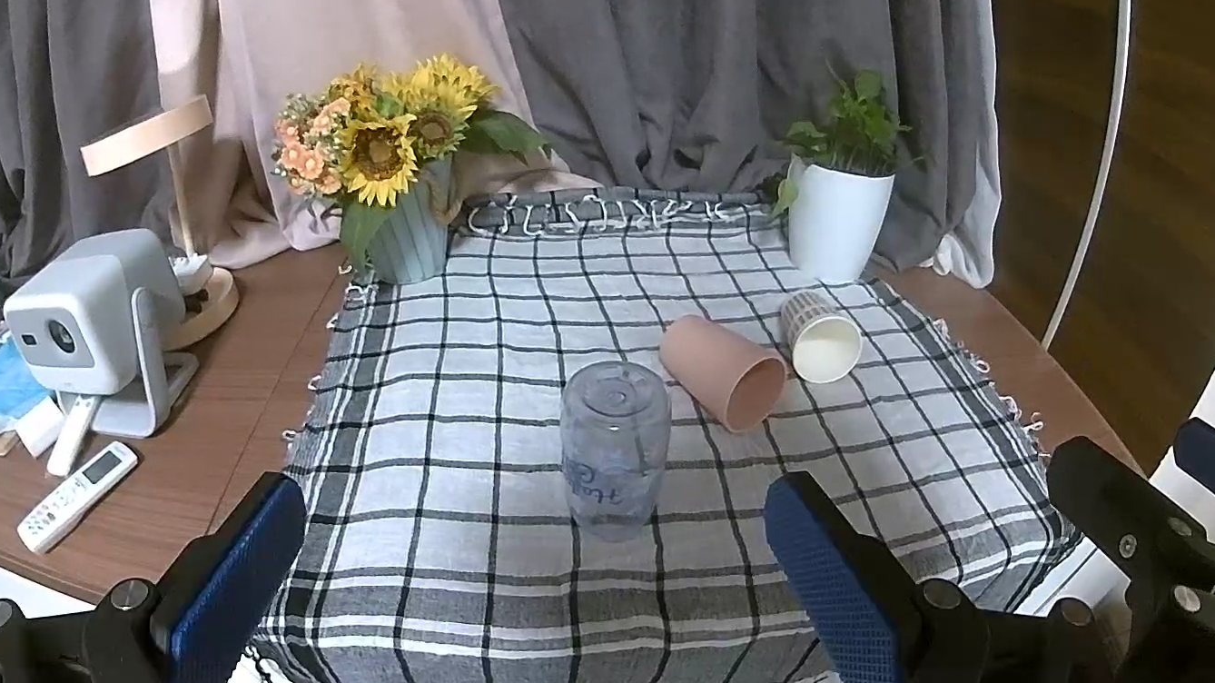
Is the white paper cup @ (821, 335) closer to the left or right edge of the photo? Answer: right
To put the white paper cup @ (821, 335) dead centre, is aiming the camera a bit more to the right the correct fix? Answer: yes
